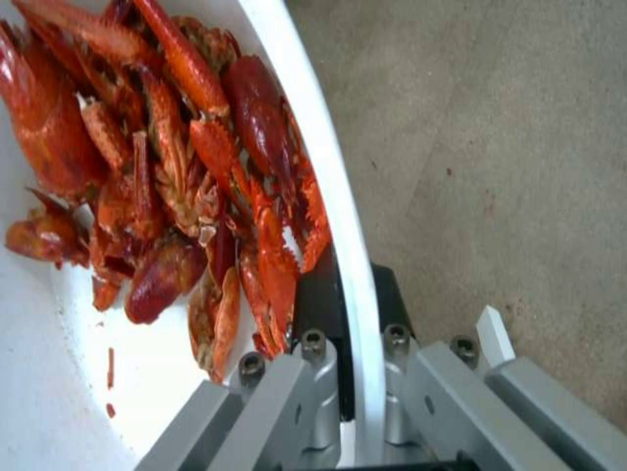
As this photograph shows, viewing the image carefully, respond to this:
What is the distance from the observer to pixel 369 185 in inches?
28.44

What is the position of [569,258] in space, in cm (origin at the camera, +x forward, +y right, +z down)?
(68.5, 55.2, 3.9)

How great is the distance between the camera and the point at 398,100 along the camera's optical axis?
0.69 meters

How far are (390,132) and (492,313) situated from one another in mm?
375

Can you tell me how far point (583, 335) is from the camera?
0.71 meters

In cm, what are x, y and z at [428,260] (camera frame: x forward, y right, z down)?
(72.3, 26.1, 4.5)

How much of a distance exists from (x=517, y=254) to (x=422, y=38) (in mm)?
405

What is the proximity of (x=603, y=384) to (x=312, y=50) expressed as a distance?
873mm

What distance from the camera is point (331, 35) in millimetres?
693

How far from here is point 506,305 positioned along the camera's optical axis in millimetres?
712

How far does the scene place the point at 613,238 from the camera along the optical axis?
673mm

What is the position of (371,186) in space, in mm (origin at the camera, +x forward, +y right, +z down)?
(722, 131, -80)

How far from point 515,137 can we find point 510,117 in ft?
0.11

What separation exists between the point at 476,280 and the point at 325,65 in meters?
0.49

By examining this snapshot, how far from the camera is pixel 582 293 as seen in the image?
27.31 inches

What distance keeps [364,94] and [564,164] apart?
0.43 metres

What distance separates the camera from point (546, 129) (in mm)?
654

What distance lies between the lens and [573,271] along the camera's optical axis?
68.8 cm
